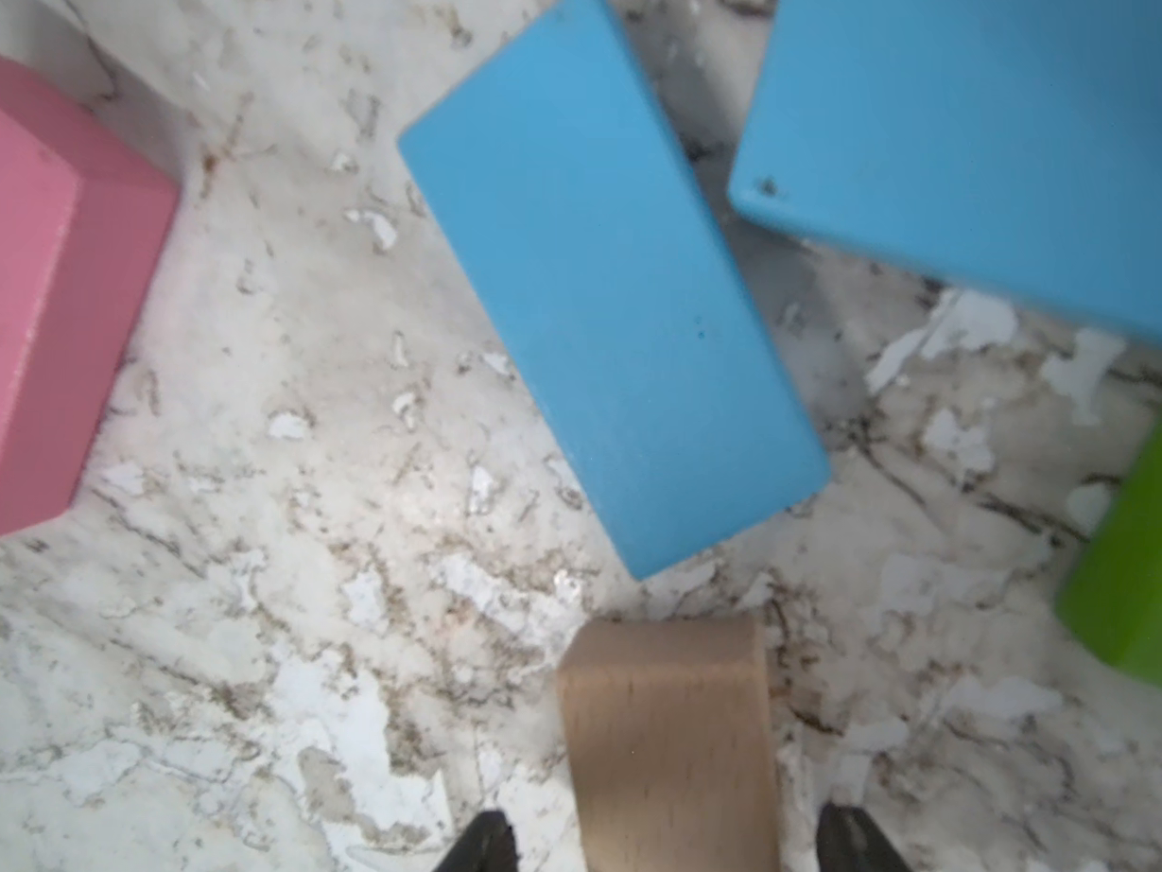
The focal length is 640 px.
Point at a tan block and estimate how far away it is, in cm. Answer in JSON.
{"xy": [663, 688], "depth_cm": 8.5}
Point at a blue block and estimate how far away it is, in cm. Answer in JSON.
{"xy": [544, 156], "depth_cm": 7.2}
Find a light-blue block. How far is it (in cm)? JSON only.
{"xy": [1085, 132], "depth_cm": 6.3}
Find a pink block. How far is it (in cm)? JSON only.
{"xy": [14, 216], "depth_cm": 8.2}
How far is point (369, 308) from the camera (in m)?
0.094
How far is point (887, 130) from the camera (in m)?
0.065
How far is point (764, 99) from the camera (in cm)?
6.7
